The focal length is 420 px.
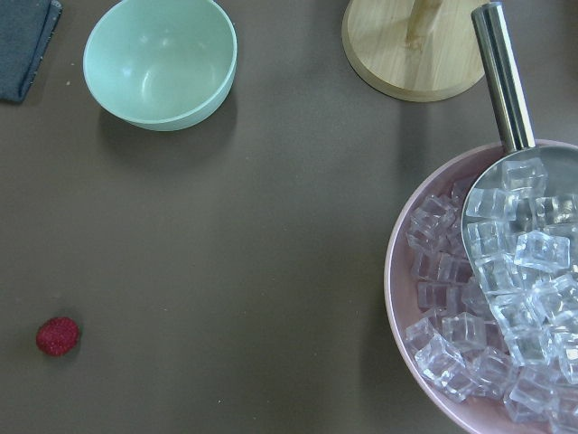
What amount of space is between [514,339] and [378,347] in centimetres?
11.1

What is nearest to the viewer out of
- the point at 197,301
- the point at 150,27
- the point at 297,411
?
the point at 297,411

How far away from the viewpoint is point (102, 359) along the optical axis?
0.356 meters

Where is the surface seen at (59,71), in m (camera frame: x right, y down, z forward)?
(-0.236, -0.147, 0.426)

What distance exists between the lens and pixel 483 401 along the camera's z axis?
299 mm

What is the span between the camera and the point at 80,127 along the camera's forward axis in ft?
1.343

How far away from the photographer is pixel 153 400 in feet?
1.134

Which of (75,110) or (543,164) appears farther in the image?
(75,110)

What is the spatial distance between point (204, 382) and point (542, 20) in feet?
1.529

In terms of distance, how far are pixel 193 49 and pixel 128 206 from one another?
0.163 m

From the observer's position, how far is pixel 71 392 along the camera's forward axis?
13.78 inches

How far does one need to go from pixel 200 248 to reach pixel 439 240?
20.2 centimetres

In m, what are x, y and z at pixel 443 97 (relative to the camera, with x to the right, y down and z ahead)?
(0.145, -0.112, 0.394)

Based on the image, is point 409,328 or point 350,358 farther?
point 350,358

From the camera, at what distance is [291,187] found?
384 mm

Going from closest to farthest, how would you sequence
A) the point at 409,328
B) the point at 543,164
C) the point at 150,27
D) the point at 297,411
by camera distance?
the point at 543,164 < the point at 409,328 < the point at 297,411 < the point at 150,27

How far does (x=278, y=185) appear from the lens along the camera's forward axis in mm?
385

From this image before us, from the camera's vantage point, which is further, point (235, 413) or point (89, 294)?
point (89, 294)

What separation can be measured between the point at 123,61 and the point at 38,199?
15.2cm

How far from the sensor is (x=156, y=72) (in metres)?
0.405

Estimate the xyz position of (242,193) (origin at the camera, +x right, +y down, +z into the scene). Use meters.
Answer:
(-0.044, -0.021, 0.385)

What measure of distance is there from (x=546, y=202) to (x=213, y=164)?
272 millimetres

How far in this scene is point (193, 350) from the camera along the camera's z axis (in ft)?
1.161
